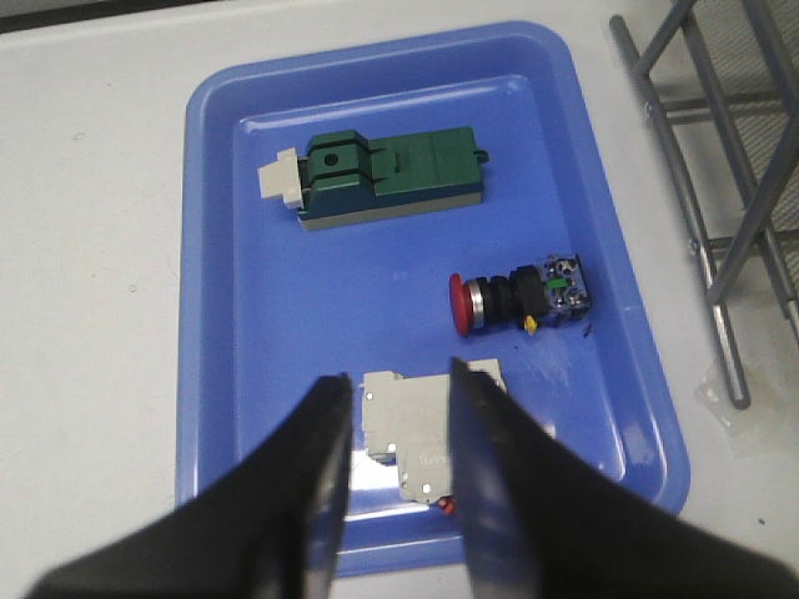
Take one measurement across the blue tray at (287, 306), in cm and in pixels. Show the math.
Real size ≈ 26.7 cm
Opposite edges: (182, 258), (630, 267)
Size in pixels = √((630 - 182)² + (267 - 258)²) = 448 px
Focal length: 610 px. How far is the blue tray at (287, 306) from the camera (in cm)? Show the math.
Depth = focal length · real size / size in pixels = 610 · 26.7 / 448 = 36.4 cm
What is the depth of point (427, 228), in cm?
40.0
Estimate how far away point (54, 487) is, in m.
0.37
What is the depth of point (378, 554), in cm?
31.1
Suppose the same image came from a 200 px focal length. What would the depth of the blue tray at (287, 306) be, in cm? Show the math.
Depth = focal length · real size / size in pixels = 200 · 26.7 / 448 = 11.9 cm
